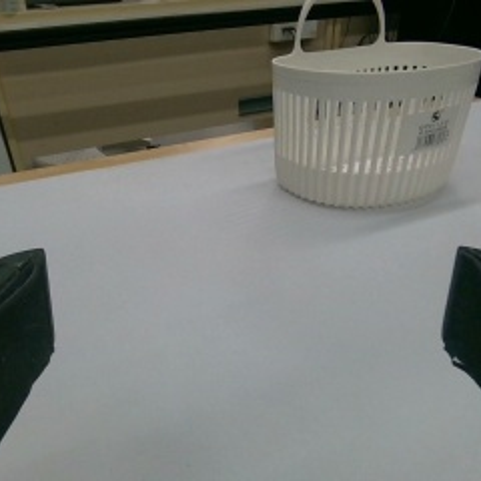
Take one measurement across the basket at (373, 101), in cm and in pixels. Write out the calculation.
Real size: about 14.3 cm
Opposite edges: (274, 79), (460, 134)
Size in the image = sqrt((460 - 274)^2 + (134 - 79)^2) = 194 px
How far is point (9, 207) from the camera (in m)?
0.370
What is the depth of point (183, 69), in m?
1.446
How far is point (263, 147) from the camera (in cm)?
47.0
